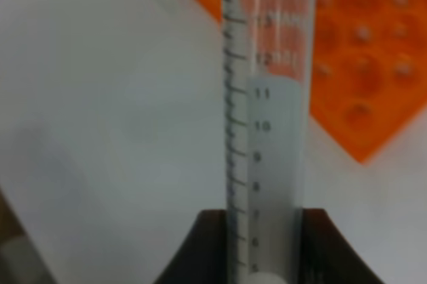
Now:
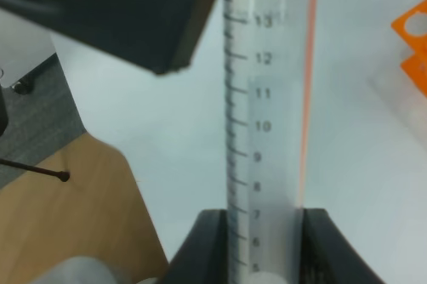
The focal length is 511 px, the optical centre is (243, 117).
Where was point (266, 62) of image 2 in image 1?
moved
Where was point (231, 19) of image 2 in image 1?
moved
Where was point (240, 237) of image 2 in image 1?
moved
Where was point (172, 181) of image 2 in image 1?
out of view
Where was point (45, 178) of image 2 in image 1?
out of view
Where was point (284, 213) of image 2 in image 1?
moved
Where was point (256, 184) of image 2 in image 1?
moved
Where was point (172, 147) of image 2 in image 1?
out of view
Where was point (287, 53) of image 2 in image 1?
moved
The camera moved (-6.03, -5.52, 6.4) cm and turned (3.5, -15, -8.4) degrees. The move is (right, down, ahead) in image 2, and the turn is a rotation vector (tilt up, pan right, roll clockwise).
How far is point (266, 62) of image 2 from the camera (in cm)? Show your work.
Match in image 1: it moved, so can't triangulate
Estimated depth ≈ 8.8 cm
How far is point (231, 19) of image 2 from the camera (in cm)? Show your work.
Match in image 1: it moved, so can't triangulate
Estimated depth ≈ 8.8 cm
